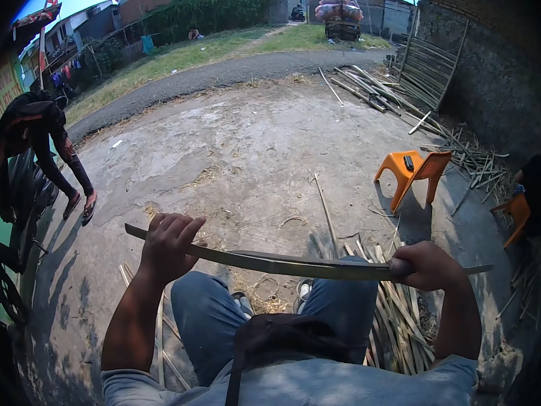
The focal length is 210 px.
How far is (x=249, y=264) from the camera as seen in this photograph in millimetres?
326

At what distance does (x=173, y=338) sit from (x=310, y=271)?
75.2cm

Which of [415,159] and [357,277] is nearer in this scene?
[357,277]

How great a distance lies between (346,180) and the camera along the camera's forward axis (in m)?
1.17

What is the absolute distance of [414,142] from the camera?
139.9cm

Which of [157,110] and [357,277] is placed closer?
[357,277]

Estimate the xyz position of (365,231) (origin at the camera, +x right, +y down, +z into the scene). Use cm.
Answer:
(48.1, 14.4, 96.9)

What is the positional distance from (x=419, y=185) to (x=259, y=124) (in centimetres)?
123.1

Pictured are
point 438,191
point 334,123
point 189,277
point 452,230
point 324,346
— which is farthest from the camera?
point 334,123

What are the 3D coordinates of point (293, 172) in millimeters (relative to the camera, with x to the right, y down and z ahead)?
(133, -181, 1214)

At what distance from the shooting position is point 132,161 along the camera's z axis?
1319 mm

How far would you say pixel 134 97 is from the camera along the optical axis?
194.0cm

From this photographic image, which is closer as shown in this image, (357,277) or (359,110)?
(357,277)

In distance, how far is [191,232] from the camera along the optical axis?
1.030 feet

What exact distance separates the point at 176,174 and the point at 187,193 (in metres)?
0.20

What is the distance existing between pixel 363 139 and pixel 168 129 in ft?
5.28

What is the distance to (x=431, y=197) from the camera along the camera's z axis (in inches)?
39.86

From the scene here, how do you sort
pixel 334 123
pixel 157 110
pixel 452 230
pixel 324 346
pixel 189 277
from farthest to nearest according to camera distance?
pixel 157 110 → pixel 334 123 → pixel 452 230 → pixel 189 277 → pixel 324 346

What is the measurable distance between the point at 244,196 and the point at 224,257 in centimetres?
80.6

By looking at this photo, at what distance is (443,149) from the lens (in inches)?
55.23

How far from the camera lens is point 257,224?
3.334 feet

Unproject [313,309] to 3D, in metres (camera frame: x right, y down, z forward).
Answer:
(0.104, 0.260, 0.454)

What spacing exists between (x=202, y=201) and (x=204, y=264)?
35.8 centimetres
